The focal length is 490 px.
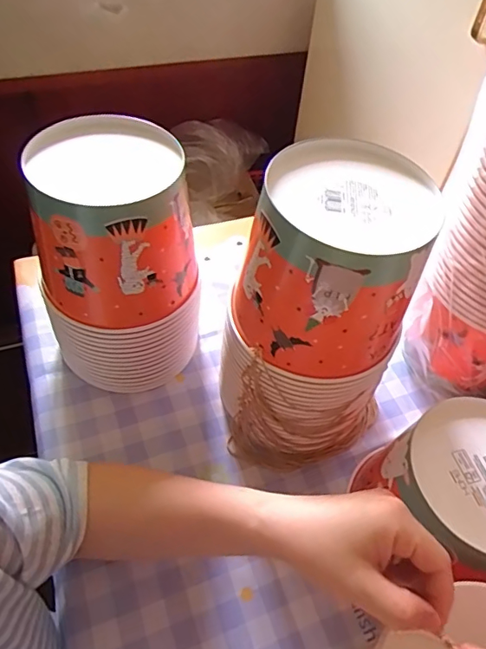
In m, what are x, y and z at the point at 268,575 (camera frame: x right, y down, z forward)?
(0.024, 0.228, 0.447)

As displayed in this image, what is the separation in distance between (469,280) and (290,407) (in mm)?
202

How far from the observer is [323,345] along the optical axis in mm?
380

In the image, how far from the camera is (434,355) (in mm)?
531

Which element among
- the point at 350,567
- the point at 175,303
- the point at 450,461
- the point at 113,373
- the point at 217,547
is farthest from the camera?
the point at 113,373

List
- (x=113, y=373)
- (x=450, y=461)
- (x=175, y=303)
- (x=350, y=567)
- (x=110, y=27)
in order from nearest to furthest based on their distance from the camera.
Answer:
(x=350, y=567)
(x=450, y=461)
(x=175, y=303)
(x=113, y=373)
(x=110, y=27)

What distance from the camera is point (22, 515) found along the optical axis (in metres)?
0.337

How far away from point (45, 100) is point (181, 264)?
60.8 centimetres

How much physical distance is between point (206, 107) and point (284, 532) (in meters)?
0.994

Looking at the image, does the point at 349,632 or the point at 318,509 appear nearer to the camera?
the point at 318,509

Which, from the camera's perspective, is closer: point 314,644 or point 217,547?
point 217,547

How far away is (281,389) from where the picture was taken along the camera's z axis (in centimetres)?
43.4

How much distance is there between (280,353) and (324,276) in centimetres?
9.0

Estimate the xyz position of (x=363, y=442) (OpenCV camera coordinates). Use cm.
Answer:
(13.1, 12.8, 53.3)

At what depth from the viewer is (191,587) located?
43.6cm

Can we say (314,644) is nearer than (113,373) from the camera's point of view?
Yes

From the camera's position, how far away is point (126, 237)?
392 millimetres

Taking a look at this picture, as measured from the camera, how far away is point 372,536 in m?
0.272

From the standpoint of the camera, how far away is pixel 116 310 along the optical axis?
1.461 feet

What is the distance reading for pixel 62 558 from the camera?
14.83 inches

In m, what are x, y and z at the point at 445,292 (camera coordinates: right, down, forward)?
(0.198, -0.031, 0.479)

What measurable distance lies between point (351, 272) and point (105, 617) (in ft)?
1.154

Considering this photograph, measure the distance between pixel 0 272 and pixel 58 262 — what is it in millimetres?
715
